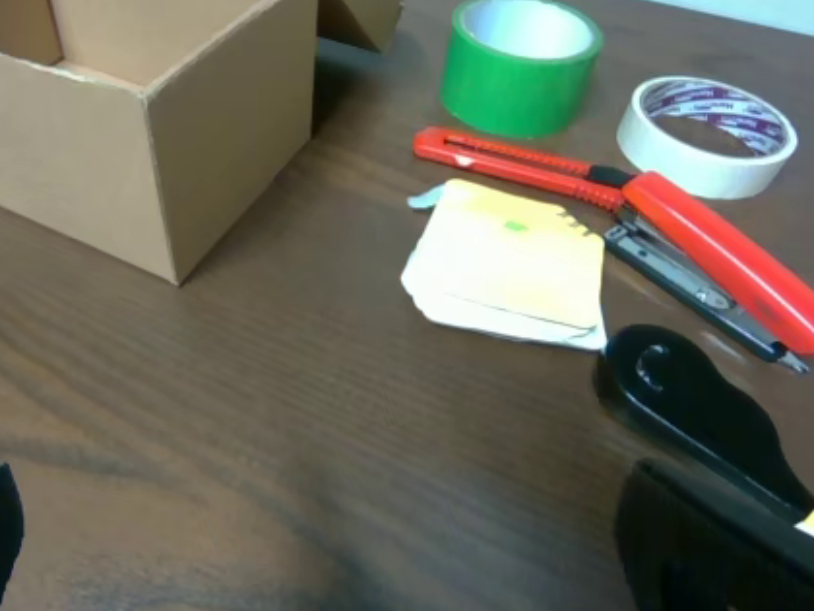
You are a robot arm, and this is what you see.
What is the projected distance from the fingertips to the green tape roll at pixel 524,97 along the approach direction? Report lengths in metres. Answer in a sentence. The approach depth from the fingertips to the green tape roll at pixel 524,97 is about 0.300 metres.
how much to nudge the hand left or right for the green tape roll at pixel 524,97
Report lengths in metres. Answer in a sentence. The left/right gap between the gripper fingers and the green tape roll at pixel 524,97 measures 0.119 metres right.
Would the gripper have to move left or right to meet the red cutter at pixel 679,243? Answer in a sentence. With respect to the fingers, the red cutter at pixel 679,243 is located on the right.
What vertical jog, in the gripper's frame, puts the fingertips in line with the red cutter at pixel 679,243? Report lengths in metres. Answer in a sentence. In the end effector's frame, the vertical correction needed to align with the red cutter at pixel 679,243 is 0.031 metres down.
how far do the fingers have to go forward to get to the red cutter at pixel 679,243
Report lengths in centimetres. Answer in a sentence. Projected onto the approach axis, the distance from the fingertips to the red cutter at pixel 679,243 comes to 19.2 centimetres.
